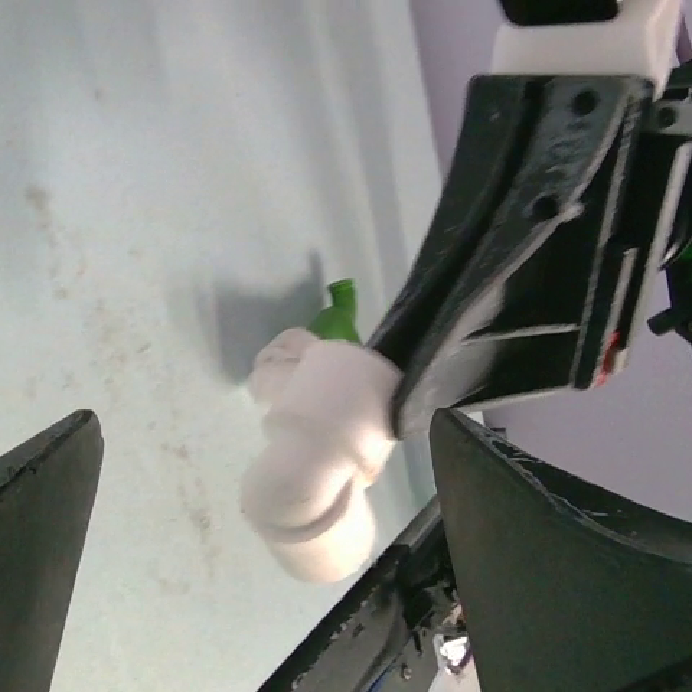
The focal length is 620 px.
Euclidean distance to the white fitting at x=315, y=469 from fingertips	2.5cm
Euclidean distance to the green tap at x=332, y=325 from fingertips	27.3cm
